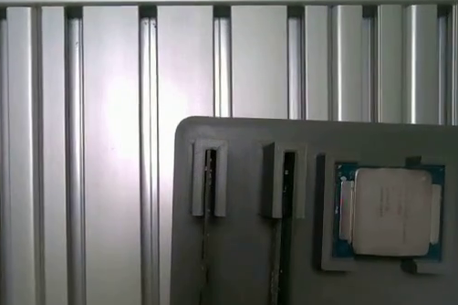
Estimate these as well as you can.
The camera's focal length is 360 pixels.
1. In the real world, how wide is the square silver processor chip? I need it in mm.
40 millimeters.
2. Depth reading at the ram? I need it in mm.
182 millimeters.
3. How far from the grey holder at (240, 278) is the square silver processor chip at (391, 212)? I need it in mm.
80 millimeters.
